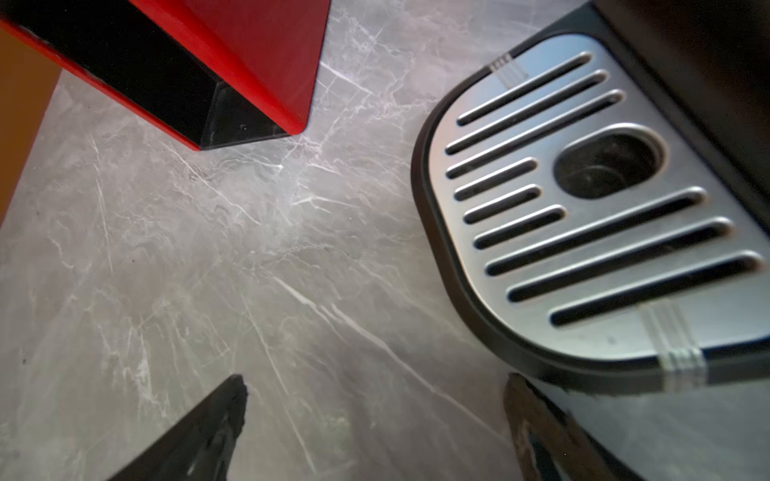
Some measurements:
Operator: Does the drip tray located at 584,217 appear on the left or right relative to the tool tip?
Robot: right
Operator: What's the camera depth reading for the drip tray located at 584,217? (Unit: cm) Leave out the unit.
Robot: 8.0
Operator: In the wrist-mounted camera's picture, how far above or below the tool's aim does the drip tray located at 584,217 appear? (Unit: cm) Leave out the unit. Positive means down.
Robot: -5.7
